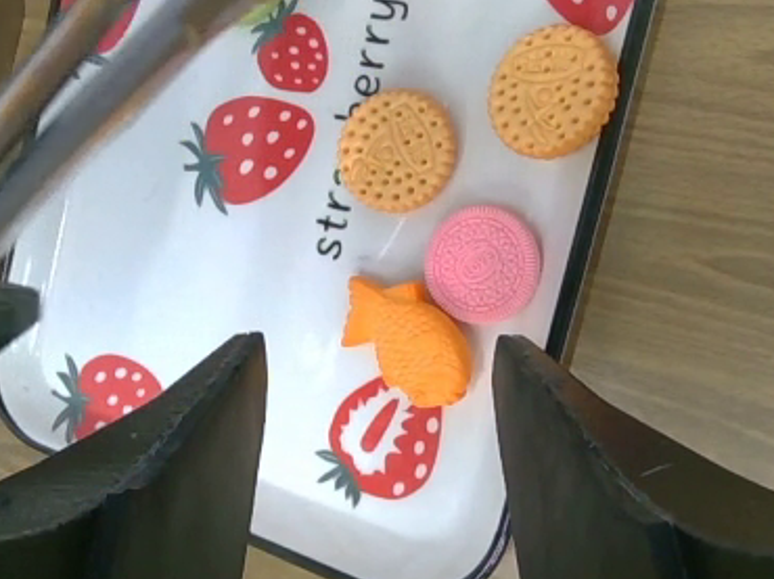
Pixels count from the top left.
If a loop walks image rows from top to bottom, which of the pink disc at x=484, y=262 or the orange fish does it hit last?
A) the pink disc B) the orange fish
B) the orange fish
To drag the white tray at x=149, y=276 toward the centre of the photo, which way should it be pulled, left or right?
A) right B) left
A) right
